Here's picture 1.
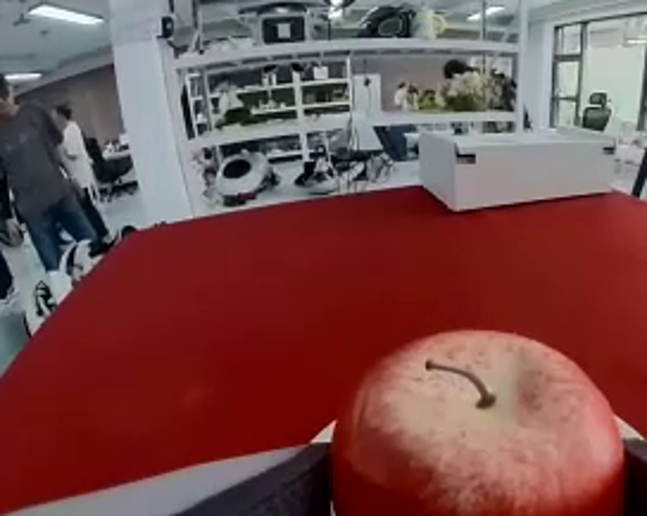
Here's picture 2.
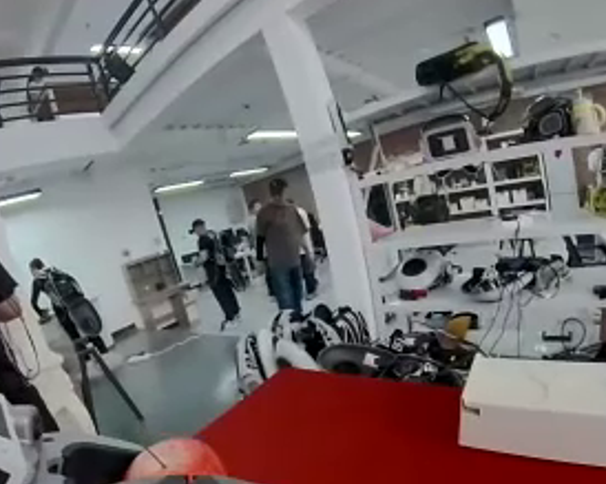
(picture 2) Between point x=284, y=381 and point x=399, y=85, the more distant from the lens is point x=399, y=85.
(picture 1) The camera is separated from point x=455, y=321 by 0.22 m.
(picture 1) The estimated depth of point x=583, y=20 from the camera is 4.03 m.
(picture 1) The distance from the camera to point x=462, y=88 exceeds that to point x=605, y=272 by 1.66 m.
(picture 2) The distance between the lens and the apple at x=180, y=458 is 0.19 m.
